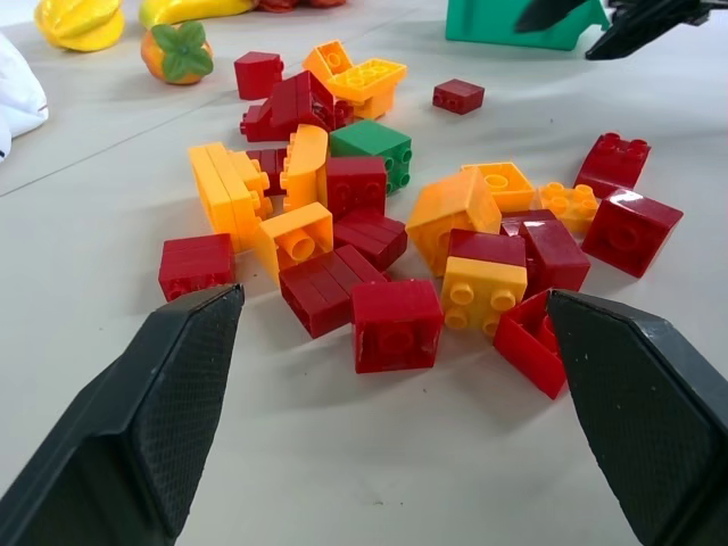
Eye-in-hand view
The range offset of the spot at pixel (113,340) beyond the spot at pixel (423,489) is 46 mm.
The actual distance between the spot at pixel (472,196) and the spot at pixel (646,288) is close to 93 mm.
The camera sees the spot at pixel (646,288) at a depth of 204 mm.
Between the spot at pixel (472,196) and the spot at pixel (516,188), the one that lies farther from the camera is the spot at pixel (516,188).
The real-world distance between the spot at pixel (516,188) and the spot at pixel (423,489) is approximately 161 mm.
